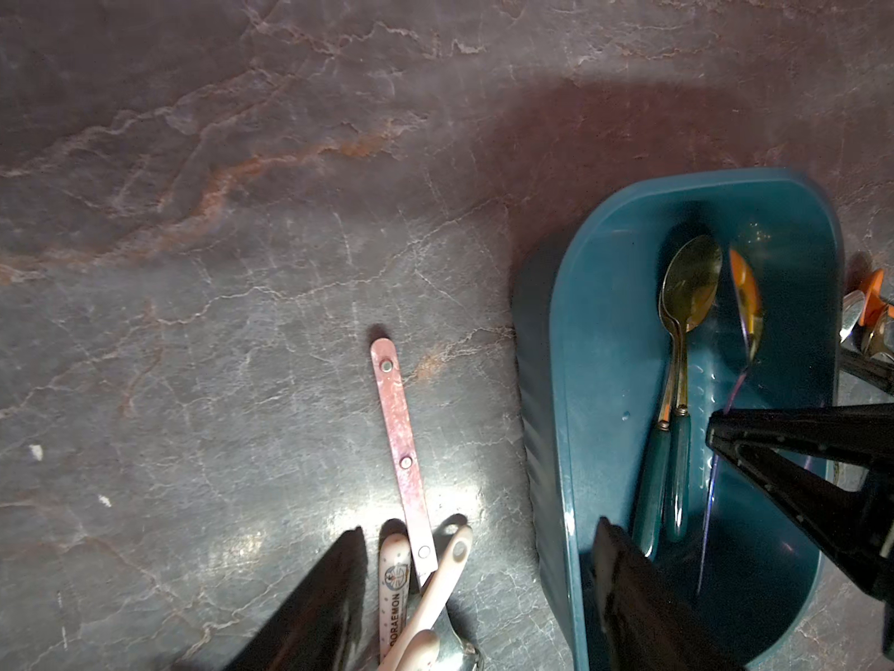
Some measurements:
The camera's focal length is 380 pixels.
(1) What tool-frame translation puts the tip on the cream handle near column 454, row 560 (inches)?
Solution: 0.6 inches to the left; 4.0 inches down; 2.5 inches forward
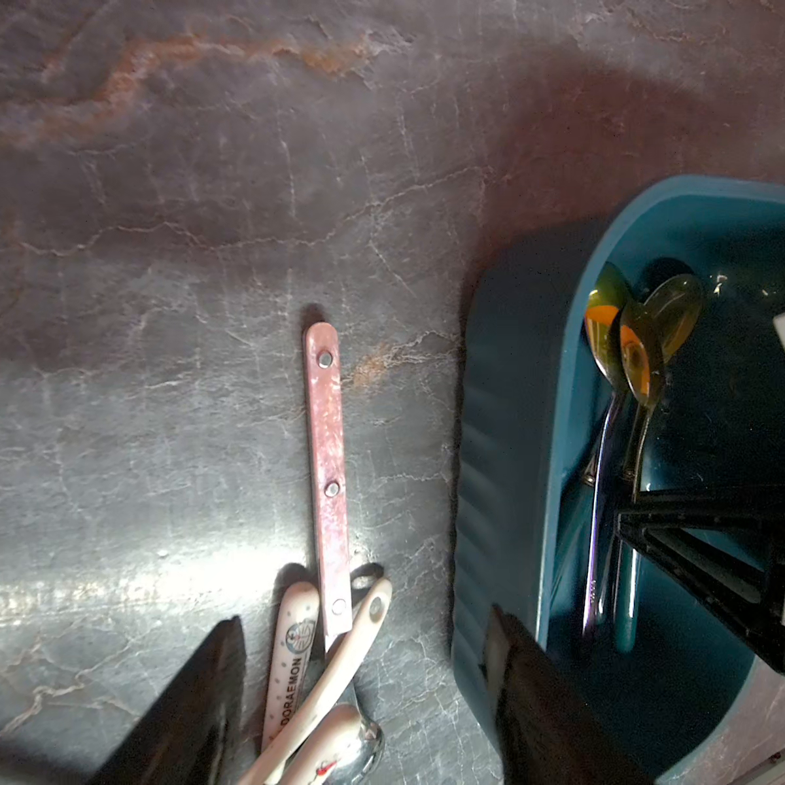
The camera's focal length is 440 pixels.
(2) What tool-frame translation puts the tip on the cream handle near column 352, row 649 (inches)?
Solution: 0.2 inches to the left; 3.1 inches down; 2.0 inches forward
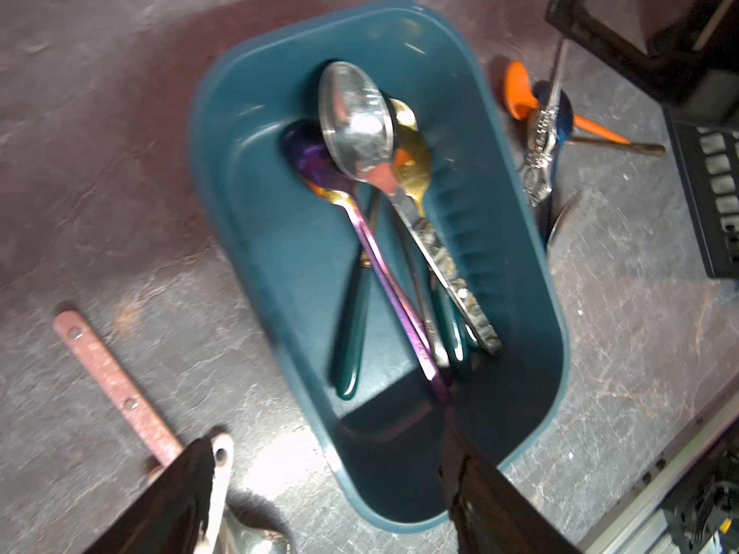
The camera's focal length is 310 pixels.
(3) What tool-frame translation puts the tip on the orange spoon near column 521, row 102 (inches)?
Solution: 6.2 inches to the right; 3.6 inches up; 8.8 inches forward
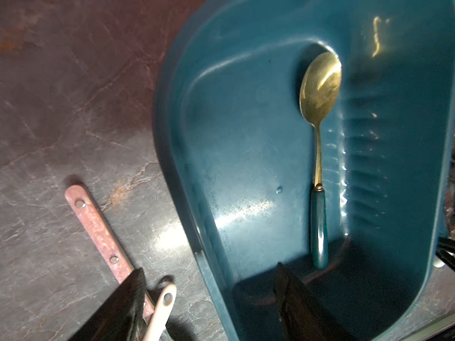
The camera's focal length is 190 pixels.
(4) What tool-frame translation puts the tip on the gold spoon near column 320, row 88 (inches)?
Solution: 3.2 inches to the right; 2.9 inches up; 3.6 inches forward
